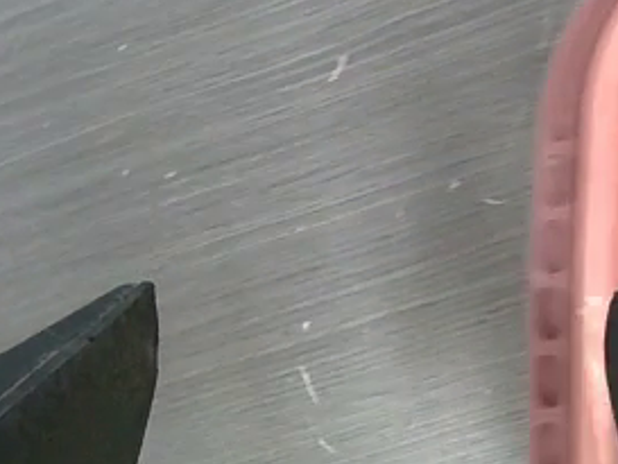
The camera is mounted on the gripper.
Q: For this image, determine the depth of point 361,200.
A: 0.382 m
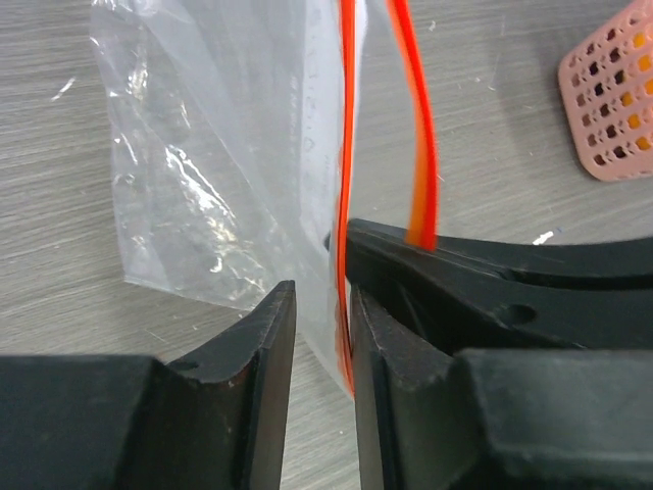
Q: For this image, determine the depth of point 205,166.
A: 0.315 m
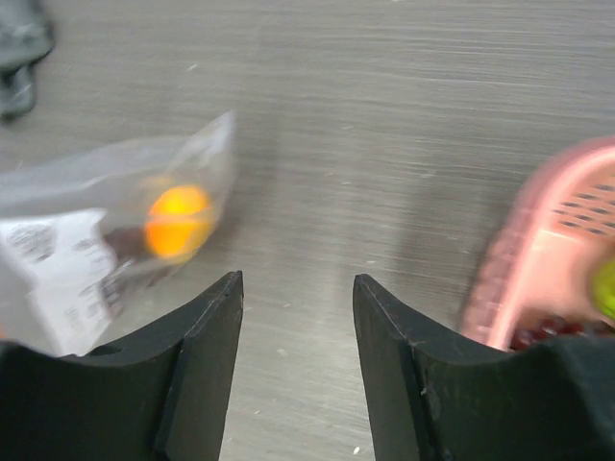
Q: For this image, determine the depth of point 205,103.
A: 0.462 m
